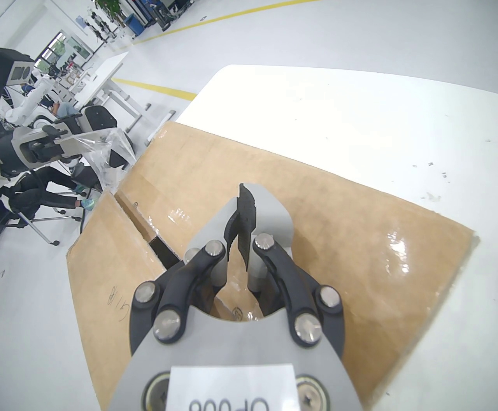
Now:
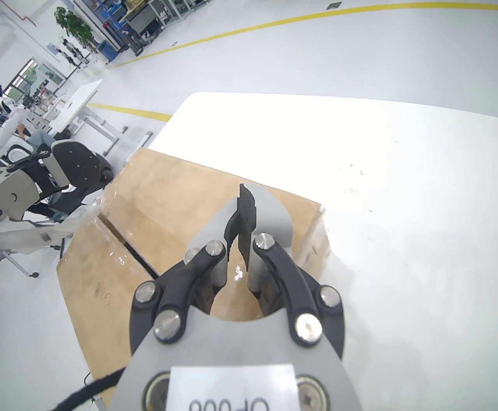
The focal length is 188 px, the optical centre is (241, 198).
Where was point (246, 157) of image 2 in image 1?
[285, 142]
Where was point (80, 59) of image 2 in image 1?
[108, 33]
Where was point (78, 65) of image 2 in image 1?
[105, 39]
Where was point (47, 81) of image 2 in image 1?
[75, 54]
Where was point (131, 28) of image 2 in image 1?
[159, 1]
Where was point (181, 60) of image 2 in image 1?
[209, 36]
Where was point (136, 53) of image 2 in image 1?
[163, 28]
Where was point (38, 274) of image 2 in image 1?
[59, 242]
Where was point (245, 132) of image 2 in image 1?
[286, 112]
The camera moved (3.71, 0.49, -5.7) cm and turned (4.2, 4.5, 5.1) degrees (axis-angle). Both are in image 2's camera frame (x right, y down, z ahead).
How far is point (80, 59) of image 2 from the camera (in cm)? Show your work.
In image 1: (108, 33)
Lens distortion: too large to triangulate
Depth ≈ 466.7 cm
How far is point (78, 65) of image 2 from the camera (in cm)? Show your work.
In image 1: (105, 39)
Lens distortion: too large to triangulate
Depth ≈ 473.4 cm
